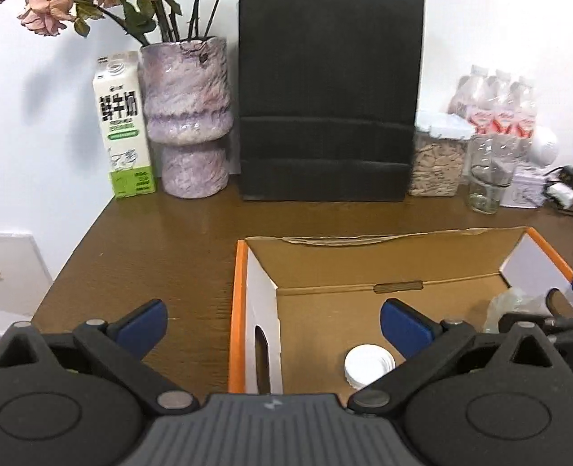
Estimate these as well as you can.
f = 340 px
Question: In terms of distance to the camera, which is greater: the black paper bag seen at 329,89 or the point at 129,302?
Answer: black paper bag seen at 329,89

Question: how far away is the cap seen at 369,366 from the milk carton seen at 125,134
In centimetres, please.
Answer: 45.5

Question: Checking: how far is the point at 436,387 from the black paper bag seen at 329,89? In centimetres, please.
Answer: 42.6

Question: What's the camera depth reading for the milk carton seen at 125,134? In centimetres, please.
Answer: 45.7

